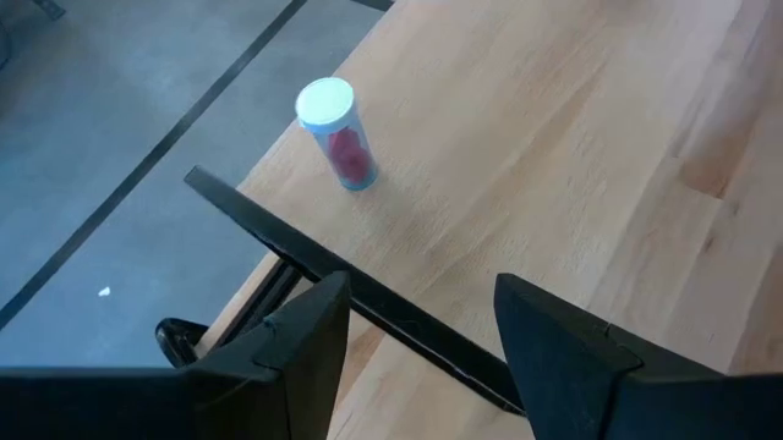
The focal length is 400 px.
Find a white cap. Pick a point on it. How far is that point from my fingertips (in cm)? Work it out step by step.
Where the fingertips would meet: pixel (431, 292), depth ≈ 11.0 cm
White cap: pixel (324, 99), depth ≈ 17.0 cm
Ahead = object depth − fingertip depth = 17.0 − 11.0 = 6.0 cm
Right of the fingertips ≈ -4.0 cm
Down from the fingertips ≈ -7.2 cm
Distance = √(ahead² + right² + down²) = √(6.0² + (-4.0)² + (-7.2)²) = 10.2 cm
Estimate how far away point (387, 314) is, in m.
0.160
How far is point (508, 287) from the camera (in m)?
0.096
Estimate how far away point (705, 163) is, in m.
0.342
